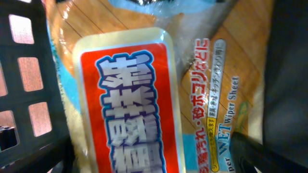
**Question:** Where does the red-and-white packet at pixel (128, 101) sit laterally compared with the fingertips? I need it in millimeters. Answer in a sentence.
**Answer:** Compared with the fingertips, the red-and-white packet at pixel (128, 101) sits off to the side by 13mm left.

